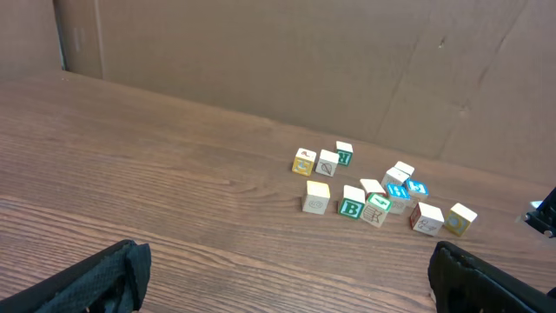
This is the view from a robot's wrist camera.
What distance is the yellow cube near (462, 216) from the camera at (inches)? I'd estimate 15.6 inches.
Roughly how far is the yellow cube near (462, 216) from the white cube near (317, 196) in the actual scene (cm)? I'd say 21.4 centimeters.
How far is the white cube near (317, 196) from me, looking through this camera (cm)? It's about 36.8 centimeters away.
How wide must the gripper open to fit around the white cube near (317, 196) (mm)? Maybe 31 millimeters.
